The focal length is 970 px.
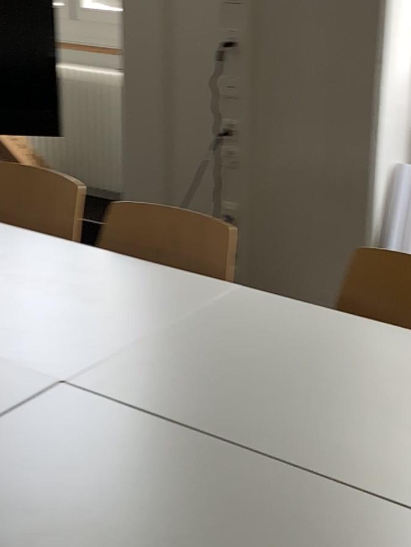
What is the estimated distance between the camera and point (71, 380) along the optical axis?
72.7 inches

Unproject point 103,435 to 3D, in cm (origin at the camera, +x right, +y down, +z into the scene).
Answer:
(-17, 27, 166)

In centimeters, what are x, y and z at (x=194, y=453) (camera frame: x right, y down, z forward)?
(-2, 29, 161)

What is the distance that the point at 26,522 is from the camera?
1432mm

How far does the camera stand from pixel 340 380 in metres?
1.86

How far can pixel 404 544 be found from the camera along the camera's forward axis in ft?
4.55

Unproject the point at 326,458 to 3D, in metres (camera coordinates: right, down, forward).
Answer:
(0.20, 0.30, 1.60)

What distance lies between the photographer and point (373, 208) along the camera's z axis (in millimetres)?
3678

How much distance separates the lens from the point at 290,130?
12.2ft

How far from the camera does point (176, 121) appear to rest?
13.1 feet

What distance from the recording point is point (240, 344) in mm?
2003

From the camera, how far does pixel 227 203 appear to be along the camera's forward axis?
154 inches
